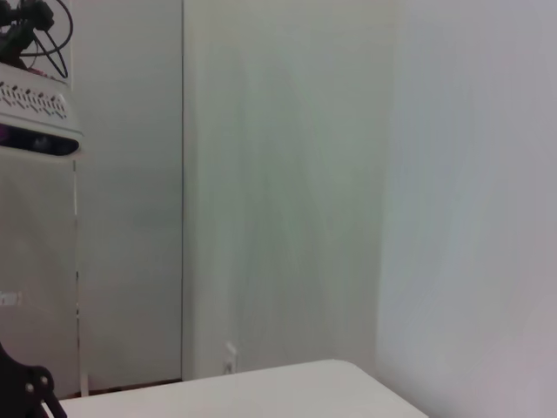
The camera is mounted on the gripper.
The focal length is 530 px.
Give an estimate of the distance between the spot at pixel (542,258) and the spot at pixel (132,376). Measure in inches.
approx. 58.3 inches
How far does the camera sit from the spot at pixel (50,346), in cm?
approx. 158.4 centimeters
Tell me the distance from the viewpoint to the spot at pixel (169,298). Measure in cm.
approx. 167.7 centimeters
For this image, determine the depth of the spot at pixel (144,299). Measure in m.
approx. 1.653 meters
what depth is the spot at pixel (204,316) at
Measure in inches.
approx. 59.1 inches
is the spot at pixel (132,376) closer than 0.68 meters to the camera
no
